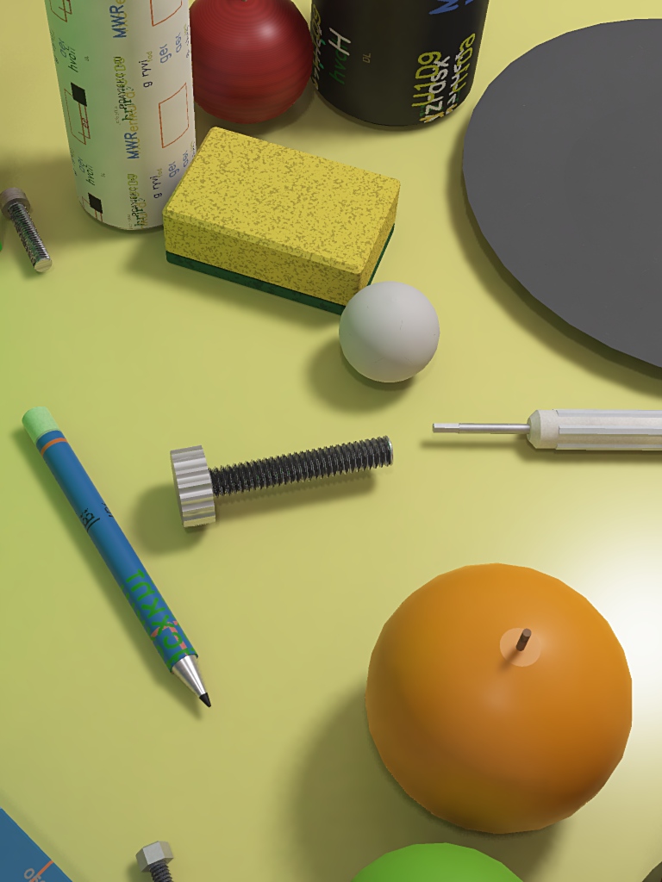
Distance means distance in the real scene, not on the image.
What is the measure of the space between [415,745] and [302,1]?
412mm

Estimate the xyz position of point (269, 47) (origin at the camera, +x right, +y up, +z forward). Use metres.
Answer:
(-0.027, 0.170, 0.521)

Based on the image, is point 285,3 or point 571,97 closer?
point 285,3

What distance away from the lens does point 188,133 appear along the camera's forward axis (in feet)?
1.626

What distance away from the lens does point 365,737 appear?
408 millimetres

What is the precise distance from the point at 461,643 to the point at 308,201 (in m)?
0.222

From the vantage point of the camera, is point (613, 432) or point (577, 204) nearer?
point (613, 432)

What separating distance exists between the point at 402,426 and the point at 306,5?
0.258 meters

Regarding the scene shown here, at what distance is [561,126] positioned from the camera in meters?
0.565

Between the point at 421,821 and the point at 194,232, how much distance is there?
247mm

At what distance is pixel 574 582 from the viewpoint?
1.457 feet

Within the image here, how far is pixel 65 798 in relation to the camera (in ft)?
1.284

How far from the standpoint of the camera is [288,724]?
16.10 inches

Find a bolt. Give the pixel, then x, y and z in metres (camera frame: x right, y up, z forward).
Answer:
[265, 473], at (-0.024, -0.012, 0.441)

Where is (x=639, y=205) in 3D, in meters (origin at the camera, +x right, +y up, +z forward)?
(0.139, 0.106, 0.545)

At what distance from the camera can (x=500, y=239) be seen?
0.516 meters

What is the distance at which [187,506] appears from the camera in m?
0.428
